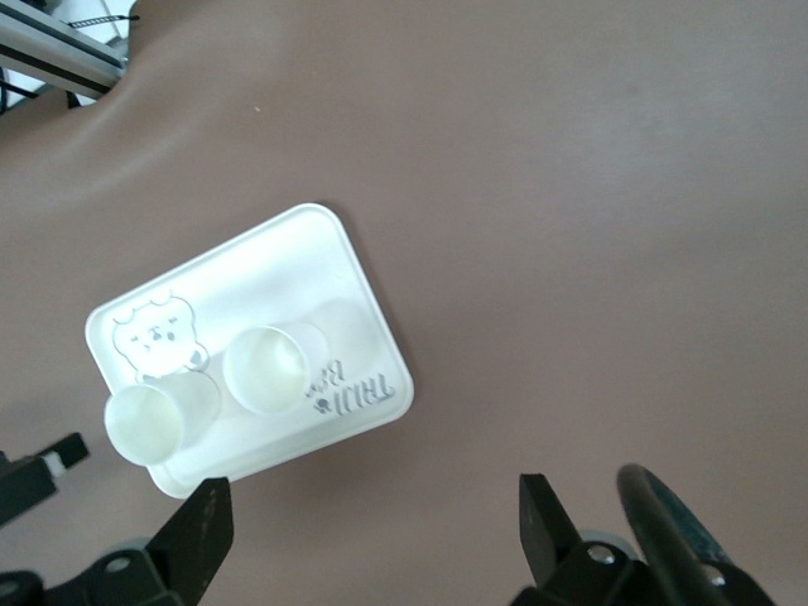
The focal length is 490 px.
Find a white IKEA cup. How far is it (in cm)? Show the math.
Position in the image: (155, 417)
Opposite edges: (153, 379), (174, 452)
Size in pixels = √((174 − 153)² + (452 − 379)²) = 76 px
Real size ≈ 6.9 cm
Depth = focal length × real size / size in pixels = 490 × 6.9 / 76 = 44.5 cm
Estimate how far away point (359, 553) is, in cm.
49.5
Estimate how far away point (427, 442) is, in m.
0.468
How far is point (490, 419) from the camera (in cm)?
45.5
